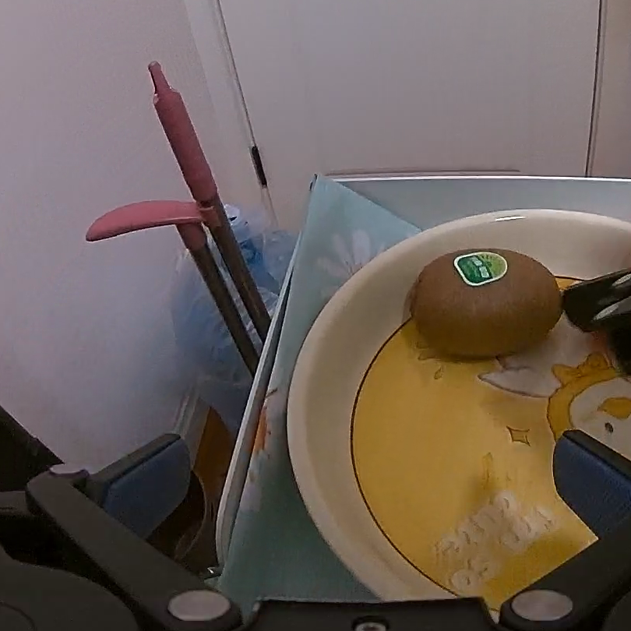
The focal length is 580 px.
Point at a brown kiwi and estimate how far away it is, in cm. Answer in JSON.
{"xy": [476, 303], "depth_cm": 22.6}
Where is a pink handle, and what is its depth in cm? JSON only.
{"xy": [168, 106], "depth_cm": 36.8}
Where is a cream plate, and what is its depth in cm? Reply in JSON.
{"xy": [419, 454], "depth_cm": 22.0}
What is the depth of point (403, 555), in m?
0.19
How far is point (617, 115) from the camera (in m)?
1.13
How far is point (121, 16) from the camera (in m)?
0.83
